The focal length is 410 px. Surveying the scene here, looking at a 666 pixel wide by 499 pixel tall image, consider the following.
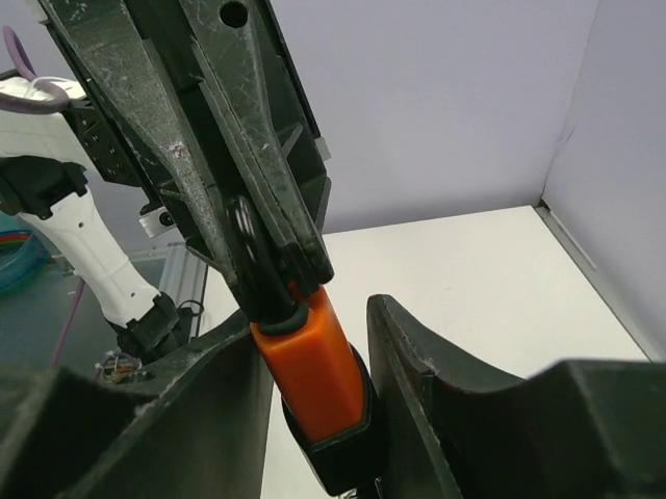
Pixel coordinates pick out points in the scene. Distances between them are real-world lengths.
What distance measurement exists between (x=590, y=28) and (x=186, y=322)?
0.841m

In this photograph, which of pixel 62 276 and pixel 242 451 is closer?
pixel 242 451

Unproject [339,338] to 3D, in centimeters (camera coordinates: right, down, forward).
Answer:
(0.2, 2.1, 9.3)

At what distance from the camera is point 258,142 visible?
0.099 metres

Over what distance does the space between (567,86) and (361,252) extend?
1.577 feet

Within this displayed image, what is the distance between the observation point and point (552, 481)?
0.034 metres

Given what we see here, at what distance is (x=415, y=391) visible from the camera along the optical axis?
69 millimetres

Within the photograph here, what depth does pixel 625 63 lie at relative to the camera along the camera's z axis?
60.9cm

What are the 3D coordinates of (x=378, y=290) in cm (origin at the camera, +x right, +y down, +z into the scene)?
(8.7, 8.1, 74.6)

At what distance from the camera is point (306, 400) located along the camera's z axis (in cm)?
9.2

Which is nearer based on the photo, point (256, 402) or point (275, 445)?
point (256, 402)

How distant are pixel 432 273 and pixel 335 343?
27.57 inches

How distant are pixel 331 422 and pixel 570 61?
812 millimetres

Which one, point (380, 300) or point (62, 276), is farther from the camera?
point (62, 276)

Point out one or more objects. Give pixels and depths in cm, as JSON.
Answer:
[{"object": "orange padlock", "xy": [313, 359], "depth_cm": 8.8}]

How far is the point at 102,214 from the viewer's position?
82.5cm

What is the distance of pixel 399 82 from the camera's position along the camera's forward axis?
695 mm

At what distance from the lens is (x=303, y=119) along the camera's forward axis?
133mm
